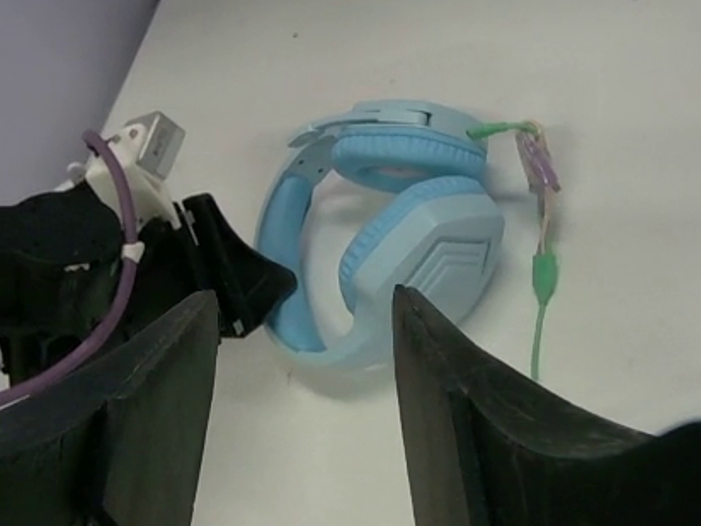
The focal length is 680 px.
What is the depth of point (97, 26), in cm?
91.7
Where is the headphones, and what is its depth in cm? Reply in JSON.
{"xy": [433, 242], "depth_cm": 37.8}
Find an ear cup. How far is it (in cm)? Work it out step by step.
Position in the image: (387, 159)
Edge pixels: (334, 159), (485, 159)
Apparent span = 485 - 334 = 151 px
Real span: about 10.0 cm
Distance from the camera = focal length * real span / apparent span = 680 * 10.0 / 151 = 45.0 cm
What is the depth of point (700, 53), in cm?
42.2
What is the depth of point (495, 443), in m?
0.07
